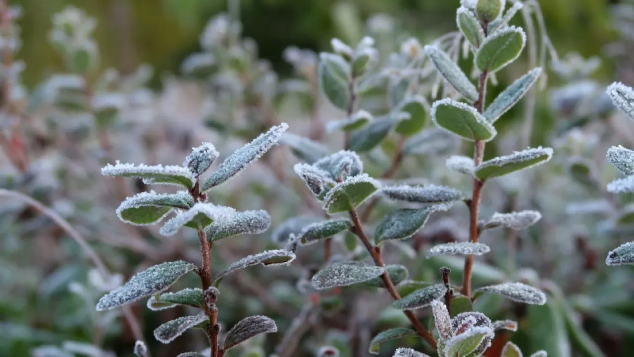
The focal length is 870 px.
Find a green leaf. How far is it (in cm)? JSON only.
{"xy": [513, 162], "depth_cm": 22.1}
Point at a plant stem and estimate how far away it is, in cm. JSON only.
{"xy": [387, 278], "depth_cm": 24.2}
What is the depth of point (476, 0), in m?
0.24
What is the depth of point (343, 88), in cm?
31.1
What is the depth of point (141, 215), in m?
0.23
